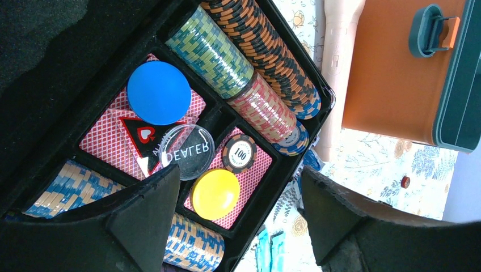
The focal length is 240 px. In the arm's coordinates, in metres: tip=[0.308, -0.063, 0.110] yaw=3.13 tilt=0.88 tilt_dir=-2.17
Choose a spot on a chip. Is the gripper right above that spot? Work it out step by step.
Chip: pixel (239, 151)
Spot straight below the gripper: (189, 147)
Offset right in the image ≈ 0.051 m
Offset up in the image ≈ -0.010 m
Image right, in the arm's axes = (cos(yaw), sin(yaw)) = (cos(3.13), sin(3.13)) = (-1.000, 0.012)
Image up, in the arm's axes = (-sin(yaw), cos(yaw)) = (-0.012, -1.000)
Move = offset right * image right + offset up * image up = 0.051 * (-1.000, 0.012) + (-0.010) * (-0.012, -1.000) = (-0.051, 0.011) m
New position = tip + move = (0.308, -0.063) + (-0.051, 0.011) = (0.257, -0.052) m
Length of the move = sqrt((-0.051)^2 + 0.011^2) = 0.052 m
Lined up (within 0.02 m)? 0.052 >= 0.02, so no
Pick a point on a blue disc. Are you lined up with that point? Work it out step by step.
Blue disc: pixel (159, 94)
Spot straight below the gripper: (189, 147)
Offset right in the image ≈ -0.024 m
Offset up in the image ≈ 0.045 m
Image right, in the arm's axes = (cos(yaw), sin(yaw)) = (cos(3.13), sin(3.13)) = (-1.000, 0.012)
Image up, in the arm's axes = (-sin(yaw), cos(yaw)) = (-0.012, -1.000)
Move = offset right * image right + offset up * image up = -0.024 * (-1.000, 0.012) + 0.045 * (-0.012, -1.000) = (0.023, -0.045) m
New position = tip + move = (0.308, -0.063) + (0.023, -0.045) = (0.331, -0.108) m
Length of the move = sqrt(0.023^2 + (-0.045)^2) = 0.051 m
Lined up (within 0.02 m)? 0.051 >= 0.02, so no
